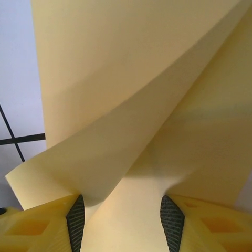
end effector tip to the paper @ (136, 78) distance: 55mm.
